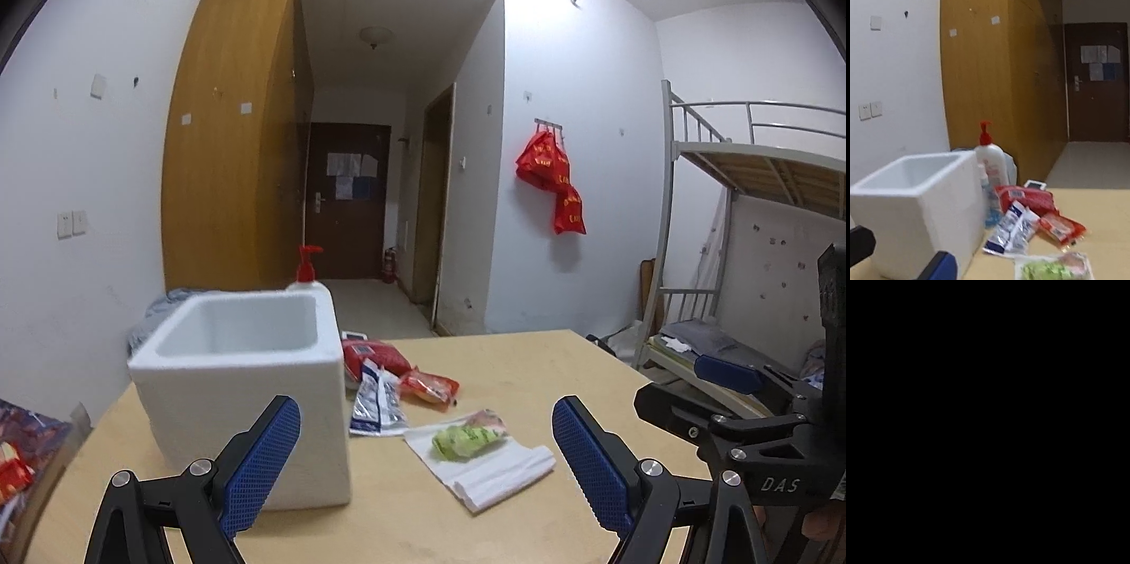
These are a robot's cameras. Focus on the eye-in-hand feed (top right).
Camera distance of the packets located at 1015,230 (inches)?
16.5 in
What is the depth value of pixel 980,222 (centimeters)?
43.8 cm
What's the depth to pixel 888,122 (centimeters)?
149.2 cm
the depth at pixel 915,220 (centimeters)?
29.5 cm
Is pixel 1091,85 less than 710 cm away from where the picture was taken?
Yep
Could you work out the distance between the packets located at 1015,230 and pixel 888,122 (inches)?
51.5 in
